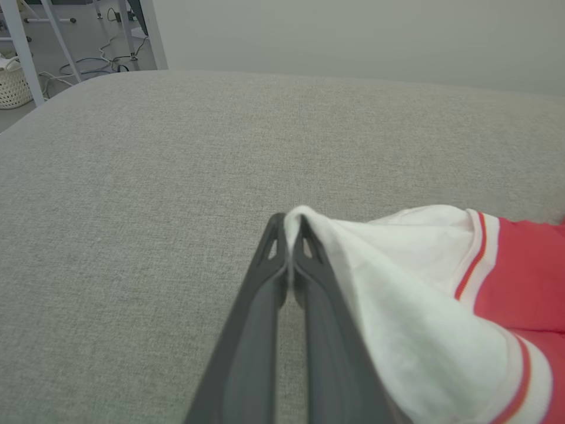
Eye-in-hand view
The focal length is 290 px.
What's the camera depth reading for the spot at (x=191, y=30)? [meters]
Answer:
0.617
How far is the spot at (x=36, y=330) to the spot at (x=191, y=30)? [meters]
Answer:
0.662
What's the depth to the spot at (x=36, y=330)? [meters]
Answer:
0.156
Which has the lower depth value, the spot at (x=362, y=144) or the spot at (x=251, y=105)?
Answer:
spot at (x=362, y=144)
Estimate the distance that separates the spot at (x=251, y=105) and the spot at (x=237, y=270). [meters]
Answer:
0.211
